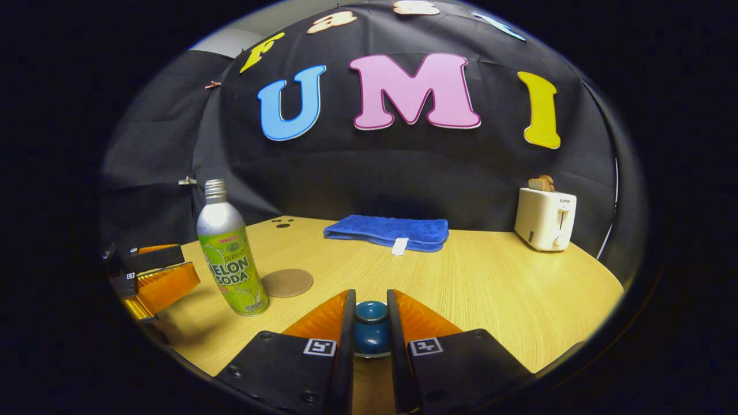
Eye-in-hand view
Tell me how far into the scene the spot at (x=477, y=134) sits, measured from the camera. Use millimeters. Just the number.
433
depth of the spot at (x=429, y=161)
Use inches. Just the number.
20.8
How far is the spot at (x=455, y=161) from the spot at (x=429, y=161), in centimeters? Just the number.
8.0
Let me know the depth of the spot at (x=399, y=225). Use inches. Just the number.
23.4
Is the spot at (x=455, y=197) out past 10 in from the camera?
Yes.
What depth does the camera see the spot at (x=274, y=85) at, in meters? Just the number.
0.533
